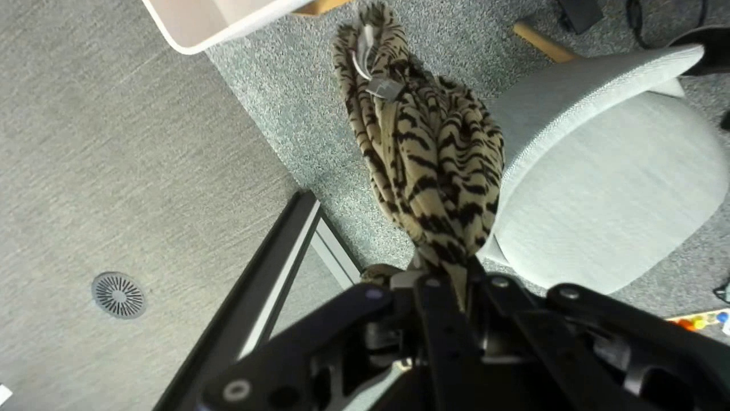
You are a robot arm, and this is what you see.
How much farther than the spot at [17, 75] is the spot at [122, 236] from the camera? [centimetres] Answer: 21.5
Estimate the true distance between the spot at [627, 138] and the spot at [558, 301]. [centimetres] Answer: 80.6
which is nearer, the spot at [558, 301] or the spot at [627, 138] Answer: spot at [558, 301]
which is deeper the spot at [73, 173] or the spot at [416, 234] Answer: spot at [73, 173]
